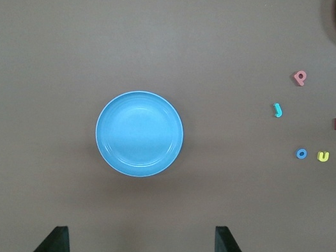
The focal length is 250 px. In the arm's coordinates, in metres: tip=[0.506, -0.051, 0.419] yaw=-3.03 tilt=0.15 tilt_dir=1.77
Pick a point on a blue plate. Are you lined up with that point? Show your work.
Blue plate: pixel (138, 134)
Spot straight below the gripper: (151, 121)
Gap right in the picture ≈ -0.030 m
Gap up in the picture ≈ -0.029 m
Picture right, in the arm's axes = (cos(yaw), sin(yaw)) = (cos(-3.03), sin(-3.03)) = (-0.994, -0.111)
Picture up, in the arm's axes = (-sin(yaw), cos(yaw)) = (0.111, -0.994)
Move = gap right · picture right + gap up · picture up = -0.030 · (-0.994, -0.111) + (-0.029) · (0.111, -0.994) = (0.027, 0.032) m
New position = tip + move = (0.506, -0.051) + (0.027, 0.032) = (0.533, -0.019) m
Distance to move = √(0.027² + 0.032²) = 0.042 m
Lined up (within 0.02 m)? 0.042 ≥ 0.02, so no
